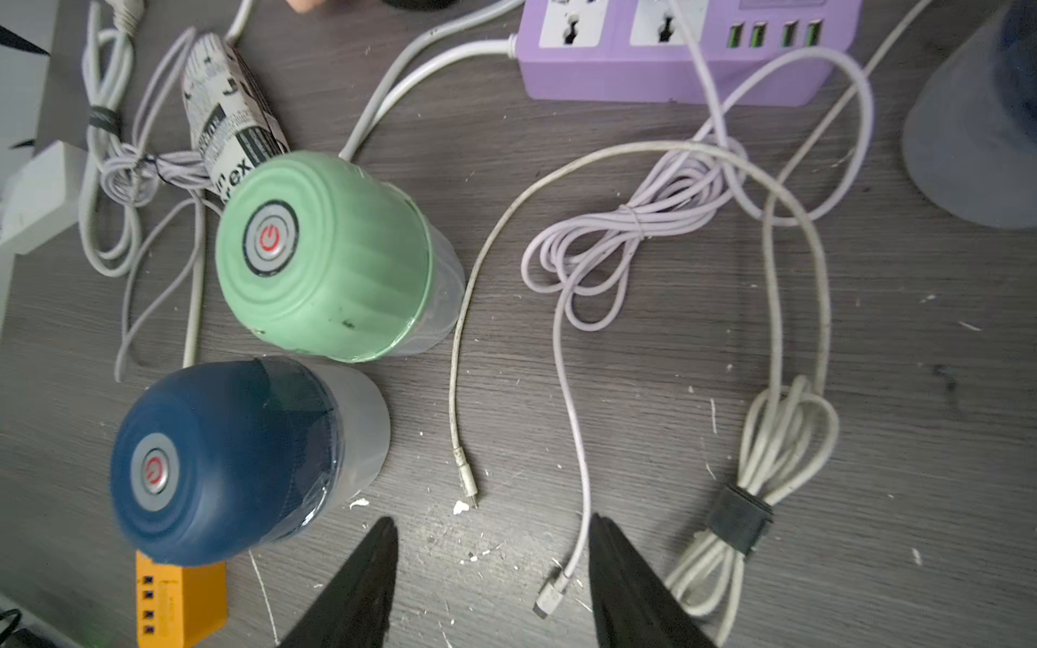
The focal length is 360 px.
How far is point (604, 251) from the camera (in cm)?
20.6
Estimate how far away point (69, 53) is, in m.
0.417
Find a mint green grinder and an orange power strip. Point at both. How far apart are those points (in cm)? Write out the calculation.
Mint green grinder: pixel (340, 271), depth: about 13.5 cm
Orange power strip: pixel (181, 595), depth: about 25.3 cm
Difference across the image: about 25.4 cm
Depth difference = 25.3 - 13.5 = 11.8 cm
Distance = sqrt(difference across the image^2 + depth difference^2) = sqrt(25.4^2 + 11.8^2) = 28.0 cm
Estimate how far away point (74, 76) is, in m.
0.408
